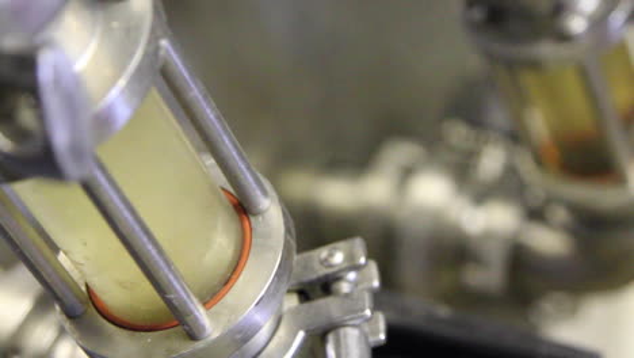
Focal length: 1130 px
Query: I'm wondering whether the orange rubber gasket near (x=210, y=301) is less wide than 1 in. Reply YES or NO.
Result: NO.
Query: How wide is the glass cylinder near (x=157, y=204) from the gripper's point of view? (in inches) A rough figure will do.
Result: Roughly 2 in.
